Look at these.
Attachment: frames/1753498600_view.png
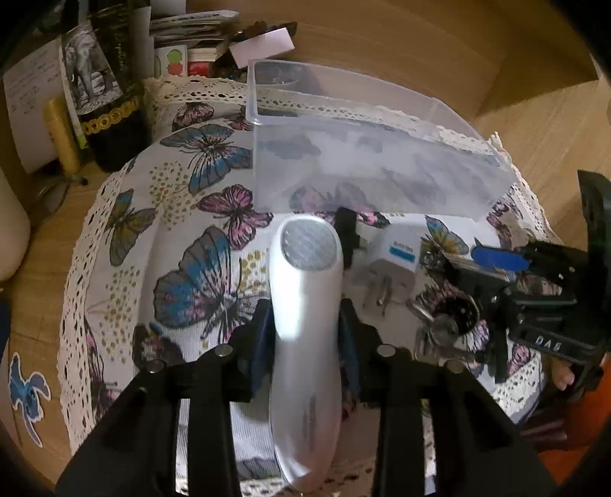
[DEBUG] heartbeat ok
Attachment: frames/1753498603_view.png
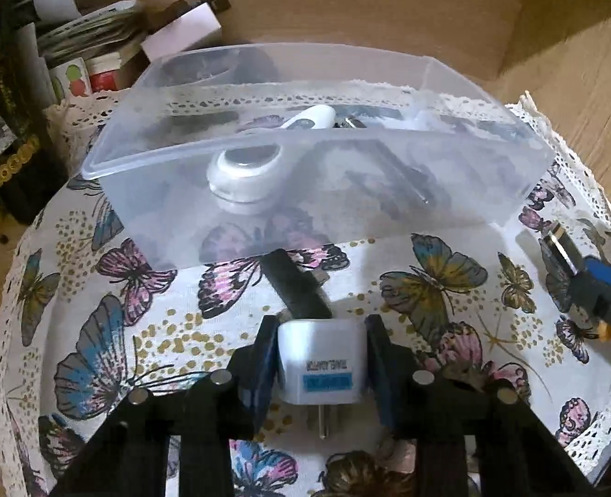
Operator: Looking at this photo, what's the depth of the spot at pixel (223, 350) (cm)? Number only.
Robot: 11.8
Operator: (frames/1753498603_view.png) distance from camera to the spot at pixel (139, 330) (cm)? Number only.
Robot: 11.6
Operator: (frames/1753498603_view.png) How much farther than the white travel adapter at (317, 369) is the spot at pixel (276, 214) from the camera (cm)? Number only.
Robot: 3.3
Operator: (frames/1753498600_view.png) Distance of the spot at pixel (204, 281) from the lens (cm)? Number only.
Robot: 12.4
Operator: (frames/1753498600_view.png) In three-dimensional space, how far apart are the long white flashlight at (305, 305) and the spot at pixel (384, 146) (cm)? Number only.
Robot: 9.9
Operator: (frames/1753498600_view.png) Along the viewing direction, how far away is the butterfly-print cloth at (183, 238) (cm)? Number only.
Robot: 13.5
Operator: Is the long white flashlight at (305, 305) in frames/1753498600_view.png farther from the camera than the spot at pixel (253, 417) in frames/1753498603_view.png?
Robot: Yep
